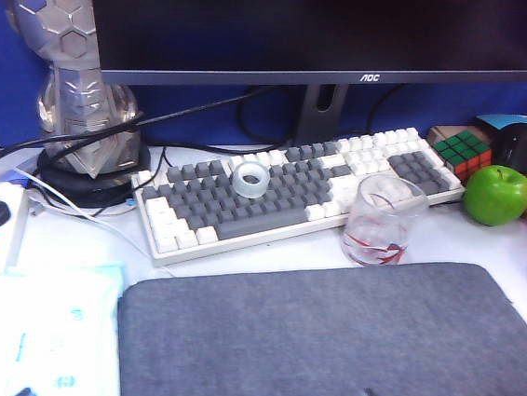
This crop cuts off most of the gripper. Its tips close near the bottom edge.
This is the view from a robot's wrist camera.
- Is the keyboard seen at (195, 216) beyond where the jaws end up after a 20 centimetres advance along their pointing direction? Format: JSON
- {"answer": true}
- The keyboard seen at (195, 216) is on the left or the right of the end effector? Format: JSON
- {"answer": "left"}
